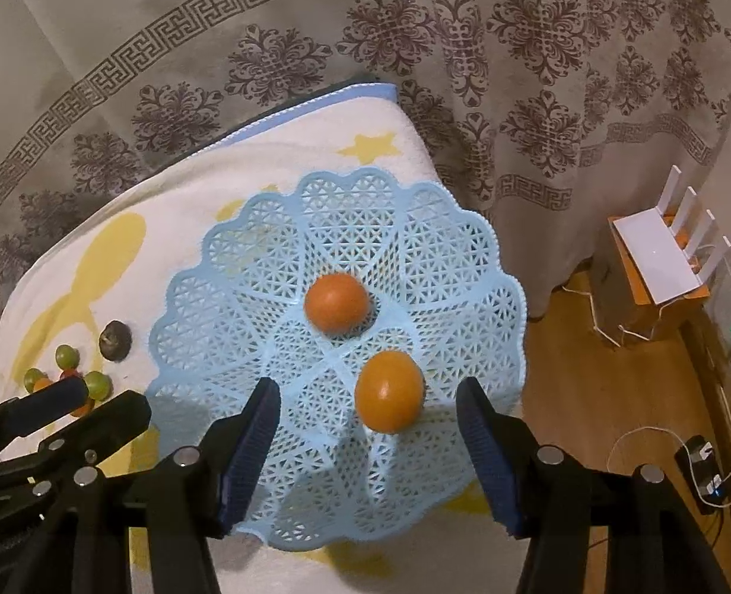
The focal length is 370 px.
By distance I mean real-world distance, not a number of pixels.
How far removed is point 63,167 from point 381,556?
0.636 m

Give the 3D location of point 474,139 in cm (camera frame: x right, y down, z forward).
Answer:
(13.2, -19.0, 39.8)

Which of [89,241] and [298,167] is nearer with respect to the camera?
[298,167]

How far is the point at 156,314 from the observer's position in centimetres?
29.8

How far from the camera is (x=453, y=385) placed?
0.183 m

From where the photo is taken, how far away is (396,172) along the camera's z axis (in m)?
0.279

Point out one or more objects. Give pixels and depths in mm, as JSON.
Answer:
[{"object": "patterned curtain", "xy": [429, 53], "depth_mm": 387}, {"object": "white router", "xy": [666, 255], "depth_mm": 594}, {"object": "light blue lattice basket", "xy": [263, 237], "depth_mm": 245}]

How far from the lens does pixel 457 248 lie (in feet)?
0.643

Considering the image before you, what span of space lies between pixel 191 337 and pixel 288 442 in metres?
0.092

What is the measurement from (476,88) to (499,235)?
0.355 m

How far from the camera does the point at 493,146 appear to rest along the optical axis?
0.417m

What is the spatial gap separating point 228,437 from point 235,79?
46.2 cm

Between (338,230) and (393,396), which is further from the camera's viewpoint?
(338,230)

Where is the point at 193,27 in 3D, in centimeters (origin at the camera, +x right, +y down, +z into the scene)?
(-20.3, -31.8, 30.9)

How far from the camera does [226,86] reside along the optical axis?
398mm

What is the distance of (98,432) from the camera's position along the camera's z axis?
0.101 m

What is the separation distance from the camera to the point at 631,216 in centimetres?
66.8

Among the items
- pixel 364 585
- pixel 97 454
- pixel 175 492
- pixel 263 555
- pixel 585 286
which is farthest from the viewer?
pixel 585 286
